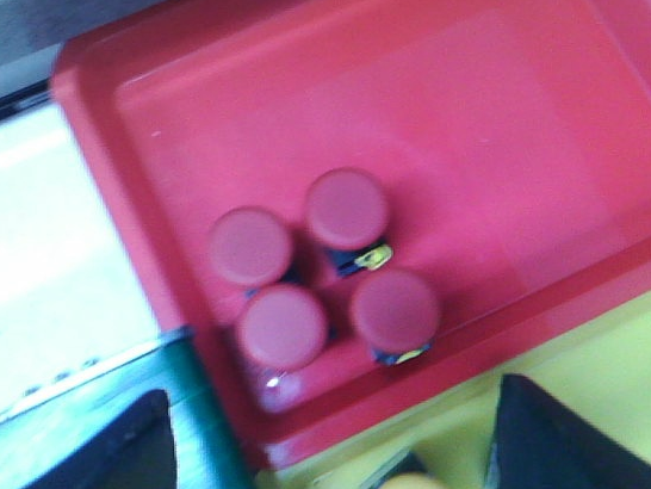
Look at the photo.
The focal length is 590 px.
To get to the red tray at pixel (522,149), must the yellow tray at pixel (620,366) move right or left in the picture? Answer: Left
quick one: in the image, would the red tray at pixel (522,149) go down or up to get to the yellow tray at pixel (620,366)? Answer: Down
